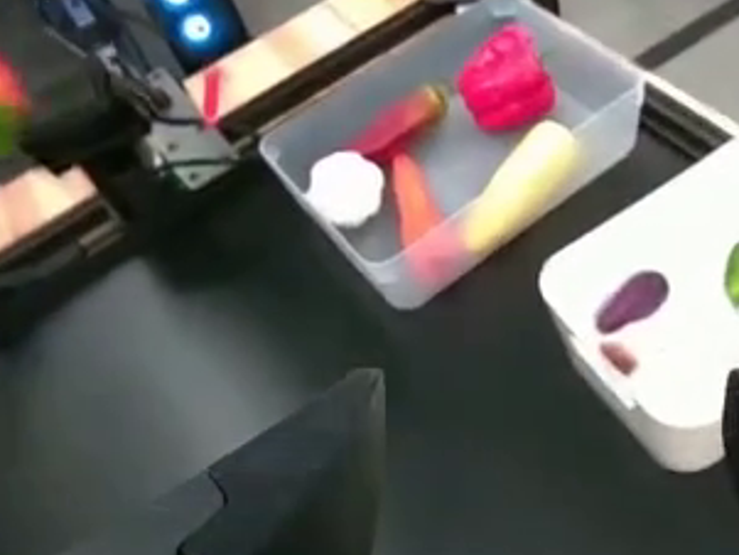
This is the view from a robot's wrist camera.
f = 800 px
Input: How much distance separates the camera from the surface at (234, 143)? (Unit: centimetres)
Output: 76.9
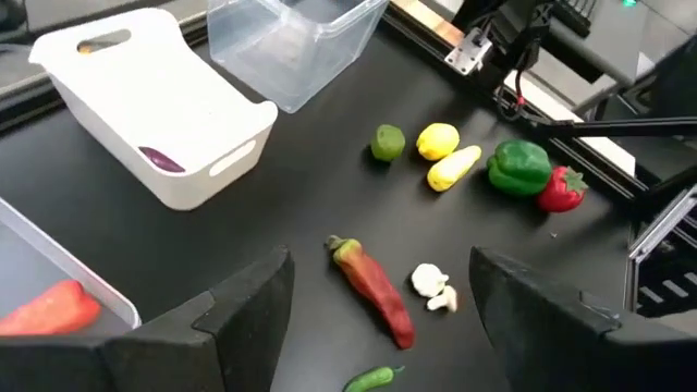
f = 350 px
Input: How much distance separates the camera from the surface at (271, 310)? (Unit: centimetres)
Output: 8.3
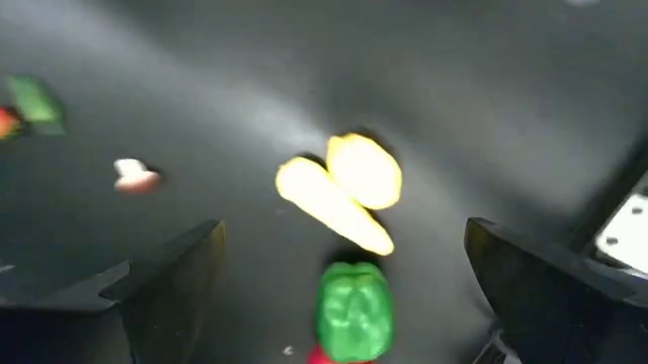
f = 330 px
Input: How much distance separates the camera from the surface at (420, 263)? (Unit: centimetres)
Output: 33.3
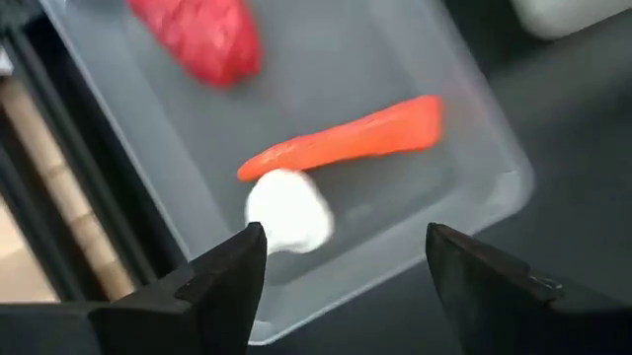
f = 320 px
Input: How much distance separates the camera from the surface at (423, 159)? (Unit: centimetres)
Output: 23.9
